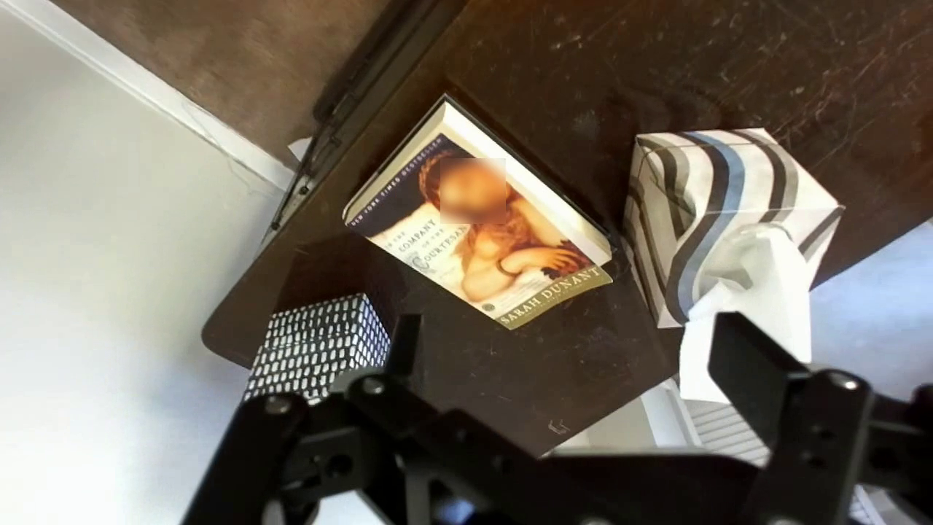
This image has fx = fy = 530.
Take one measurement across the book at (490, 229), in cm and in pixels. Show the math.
True size ≈ 13.5 cm
Endpoints: (441, 286), (537, 176)
Size in pixels = √((537 - 441)² + (286 - 176)²) = 146 px
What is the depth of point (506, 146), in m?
0.469
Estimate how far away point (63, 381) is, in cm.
71.1
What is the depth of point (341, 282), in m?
0.564
